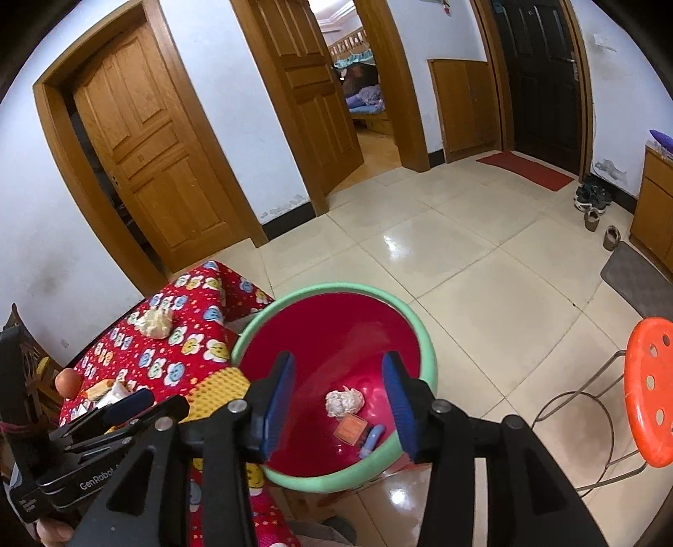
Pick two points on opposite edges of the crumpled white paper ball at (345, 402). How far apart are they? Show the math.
Real size ≈ 7.2 cm
Opposite edges: (325, 408), (364, 397)
Size in the image = sqrt((364 - 325)^2 + (408 - 397)^2) = 41 px
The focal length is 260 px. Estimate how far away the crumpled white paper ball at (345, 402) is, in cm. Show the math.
Distance = focal length * real size / size in the image = 260 * 7.2 / 41 = 45.7 cm
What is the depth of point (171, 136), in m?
1.154
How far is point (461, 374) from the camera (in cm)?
69.5
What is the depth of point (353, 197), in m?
1.723
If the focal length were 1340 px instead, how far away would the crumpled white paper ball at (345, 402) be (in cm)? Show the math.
Distance = focal length * real size / size in the image = 1340 * 7.2 / 41 = 235.3 cm
